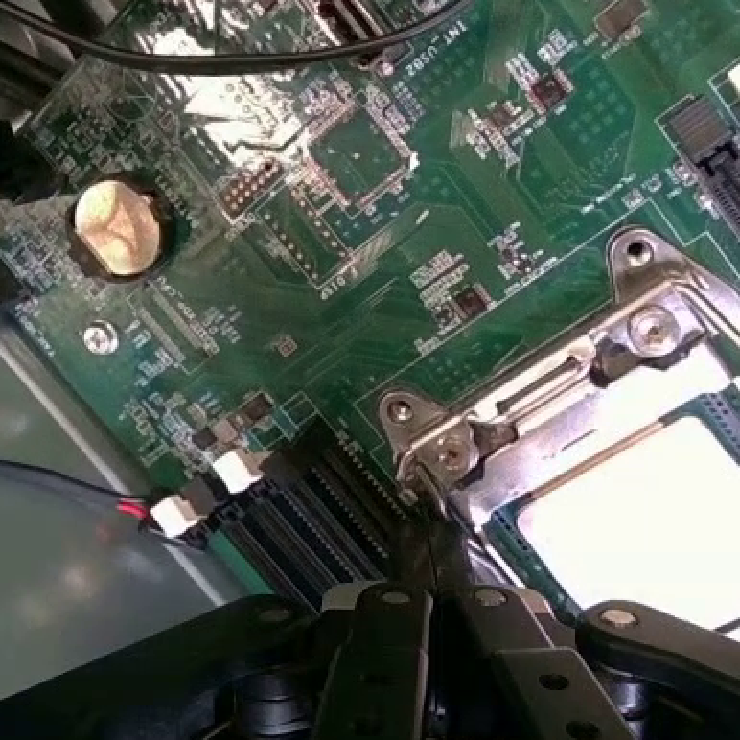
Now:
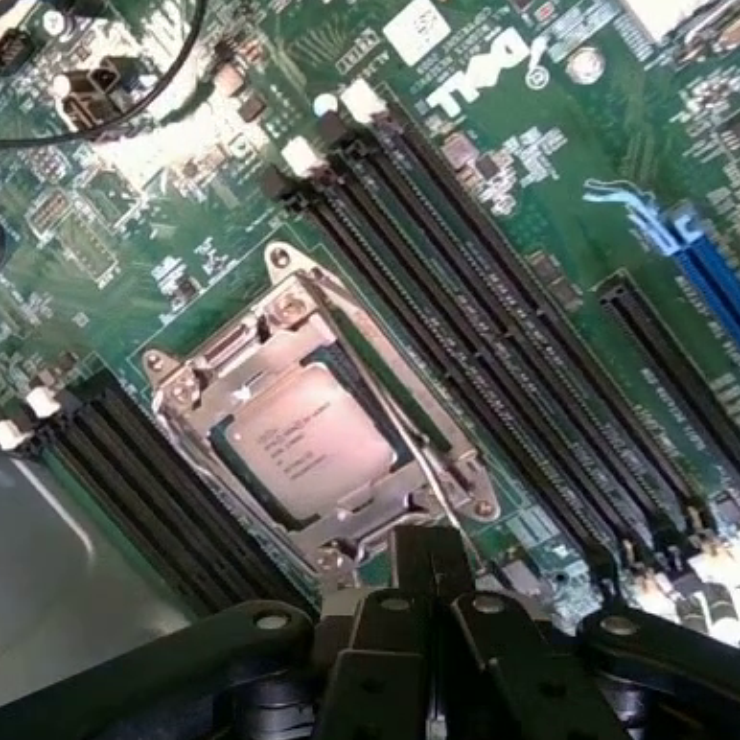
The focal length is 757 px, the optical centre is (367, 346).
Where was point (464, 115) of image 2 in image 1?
out of view
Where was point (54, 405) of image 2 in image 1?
[254, 475]
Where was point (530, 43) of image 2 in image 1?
out of view
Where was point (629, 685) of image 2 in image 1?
on the gripper
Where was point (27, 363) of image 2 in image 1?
[193, 408]
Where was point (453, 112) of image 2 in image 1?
out of view
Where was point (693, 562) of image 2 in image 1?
out of view
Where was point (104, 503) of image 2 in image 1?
hidden
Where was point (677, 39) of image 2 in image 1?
out of view
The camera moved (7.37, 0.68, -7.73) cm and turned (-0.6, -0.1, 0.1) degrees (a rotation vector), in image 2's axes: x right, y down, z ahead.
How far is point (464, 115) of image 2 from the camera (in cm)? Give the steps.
Match in image 1: out of view, so can't triangulate
Depth by eye: about 19.0 cm
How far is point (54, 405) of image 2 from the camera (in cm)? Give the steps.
Match in image 1: (254, 475)
Lens distortion: small
With the camera's turn undone = (254, 475) rotated by (0.6, 0.1, -0.1) degrees = (256, 467)
Parallax in x = 256 - 54 = 202 px
Pixels from centre = 256 - 367 = -111 px
Depth = (focal length * move right - pixels from centre * move ahead) / parallax = (757 * 7.37 - (-111) * (-7.73)) / 202 = (5579.09 - 858.03) / 202 = 4721.06 / 202 = 23.4 cm
